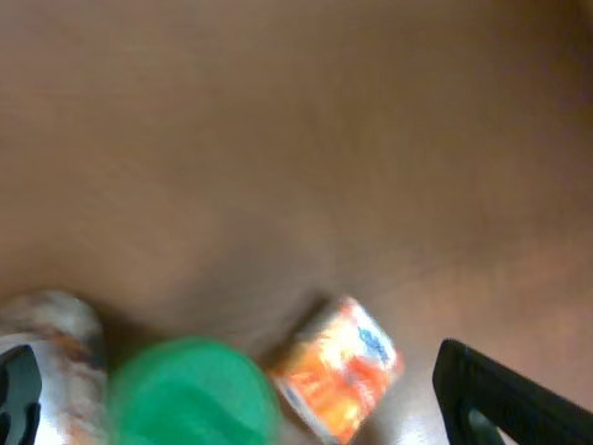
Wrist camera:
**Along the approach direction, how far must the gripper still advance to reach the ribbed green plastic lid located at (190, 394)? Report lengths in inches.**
about 1.3 in

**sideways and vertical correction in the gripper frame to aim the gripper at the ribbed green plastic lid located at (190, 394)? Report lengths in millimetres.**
left 17 mm, down 48 mm

